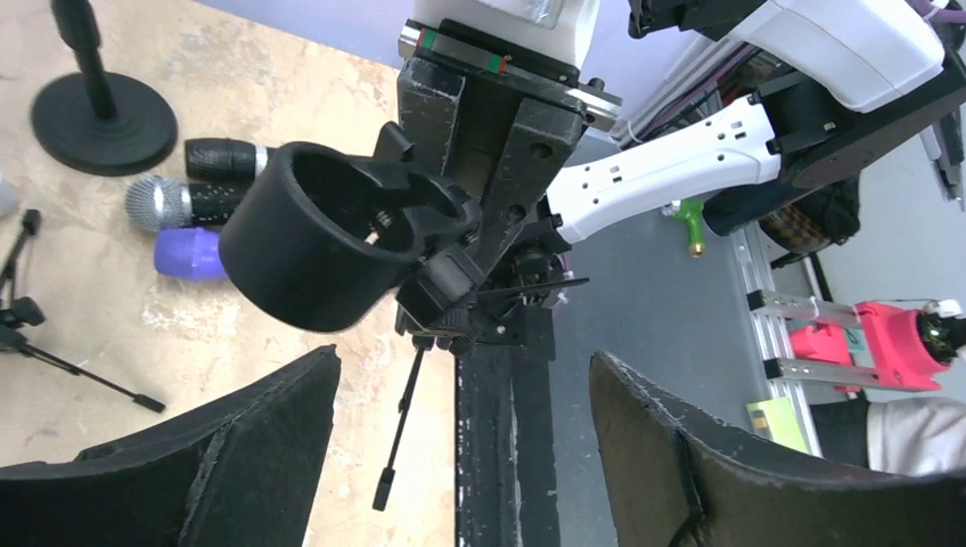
Operator: After a horizontal flip of this photo, the silver grille at column 172, row 204 would be on which side of the gripper: right or left?
[a] right [b] left
Robot: a
Operator: If the silver grille at column 172, row 204 tows the small tripod at column 23, row 320 behind it, which way is the pair heading in the image, right or left?
[a] right [b] left
Robot: a
Operator: With the camera turning rightward, would whatever is at the centre of the current view leave the shot earlier or later than the small tripod at column 23, row 320?
[a] earlier [b] later
Robot: b
